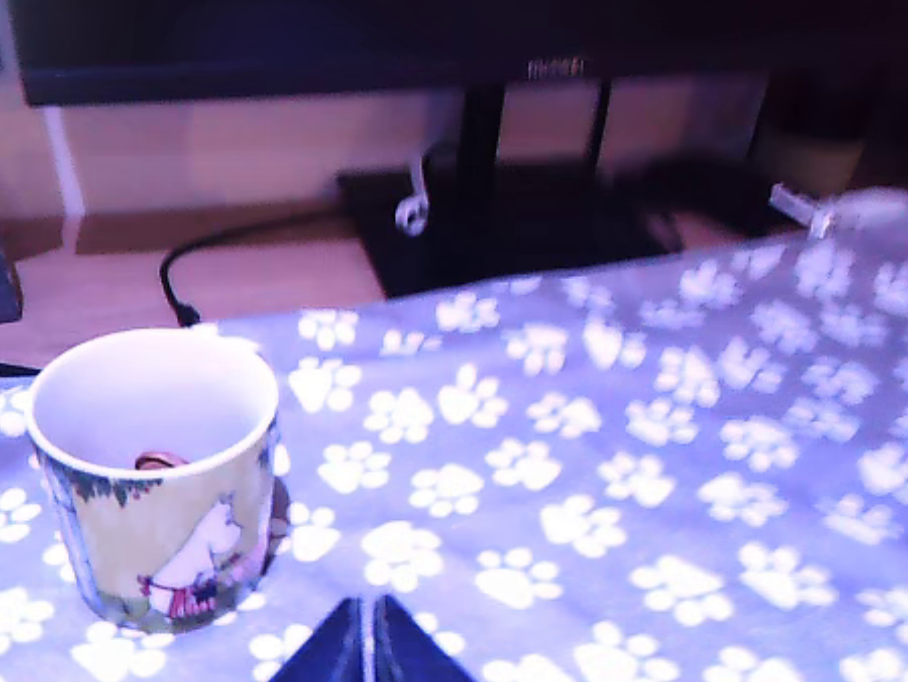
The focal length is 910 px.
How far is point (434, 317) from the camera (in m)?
0.476
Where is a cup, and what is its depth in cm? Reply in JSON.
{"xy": [168, 541], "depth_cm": 29.3}
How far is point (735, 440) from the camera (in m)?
0.416
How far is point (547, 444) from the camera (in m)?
0.412
